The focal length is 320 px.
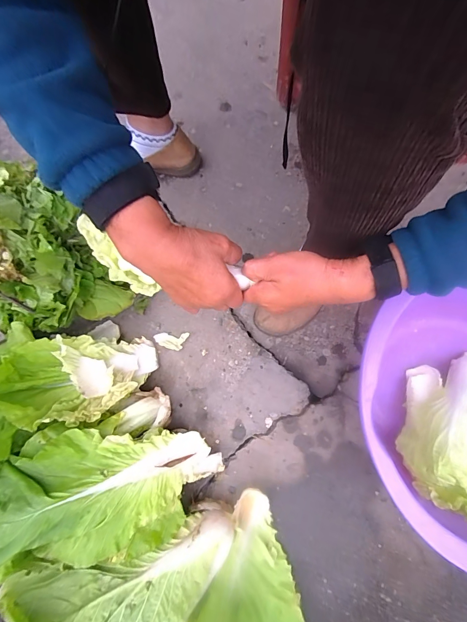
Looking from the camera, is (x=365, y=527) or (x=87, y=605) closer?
(x=87, y=605)

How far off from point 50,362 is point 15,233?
19.1cm

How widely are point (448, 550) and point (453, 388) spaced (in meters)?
0.228

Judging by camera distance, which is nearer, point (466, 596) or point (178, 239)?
point (178, 239)

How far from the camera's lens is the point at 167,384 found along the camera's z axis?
56.0cm

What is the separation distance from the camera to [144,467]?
1.403ft

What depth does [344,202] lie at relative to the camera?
0.917 ft

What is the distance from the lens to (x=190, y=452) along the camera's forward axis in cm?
45.2

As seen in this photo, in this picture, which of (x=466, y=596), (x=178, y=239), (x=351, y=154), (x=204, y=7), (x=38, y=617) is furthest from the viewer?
(x=204, y=7)

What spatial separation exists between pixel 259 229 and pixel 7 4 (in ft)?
1.474

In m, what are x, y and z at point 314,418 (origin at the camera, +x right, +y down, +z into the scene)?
(0.140, 0.186, 0.528)

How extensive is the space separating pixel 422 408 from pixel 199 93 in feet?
2.509

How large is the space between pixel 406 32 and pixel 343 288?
19.1 cm

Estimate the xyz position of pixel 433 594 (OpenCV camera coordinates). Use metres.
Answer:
(0.319, 0.454, 0.451)

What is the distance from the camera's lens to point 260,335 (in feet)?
1.890

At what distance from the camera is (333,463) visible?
507 mm

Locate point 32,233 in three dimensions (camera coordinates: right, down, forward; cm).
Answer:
(-28.3, -10.7, 49.7)

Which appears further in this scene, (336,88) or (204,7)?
(204,7)

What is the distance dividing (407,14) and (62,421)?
0.511 meters

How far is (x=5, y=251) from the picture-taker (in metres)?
0.487

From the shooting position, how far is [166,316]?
1.958 feet

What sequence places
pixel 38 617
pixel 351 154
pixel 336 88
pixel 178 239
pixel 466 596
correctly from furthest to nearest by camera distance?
pixel 466 596, pixel 38 617, pixel 178 239, pixel 351 154, pixel 336 88

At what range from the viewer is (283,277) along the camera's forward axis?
0.327m
